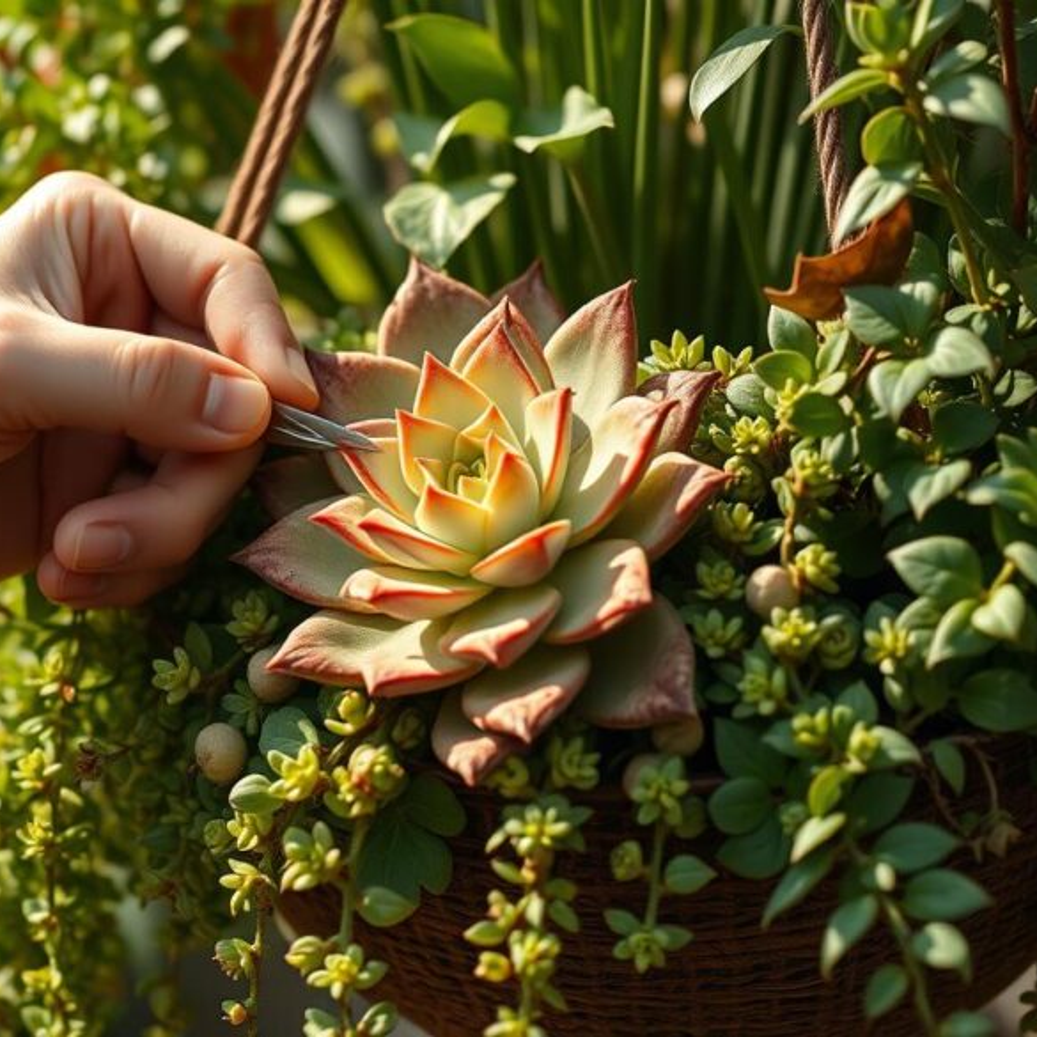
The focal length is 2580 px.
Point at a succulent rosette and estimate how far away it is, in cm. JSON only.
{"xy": [493, 518], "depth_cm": 68.2}
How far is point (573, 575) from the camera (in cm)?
68.0
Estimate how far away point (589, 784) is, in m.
0.65
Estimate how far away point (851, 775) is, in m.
0.64
